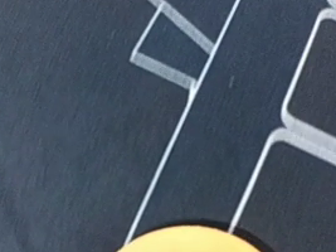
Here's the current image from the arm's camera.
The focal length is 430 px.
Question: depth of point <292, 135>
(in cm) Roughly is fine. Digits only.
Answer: 10

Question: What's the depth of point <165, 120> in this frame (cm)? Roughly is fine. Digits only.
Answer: 10

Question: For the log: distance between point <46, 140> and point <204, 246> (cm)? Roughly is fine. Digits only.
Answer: 5

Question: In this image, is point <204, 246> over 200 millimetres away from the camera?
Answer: no

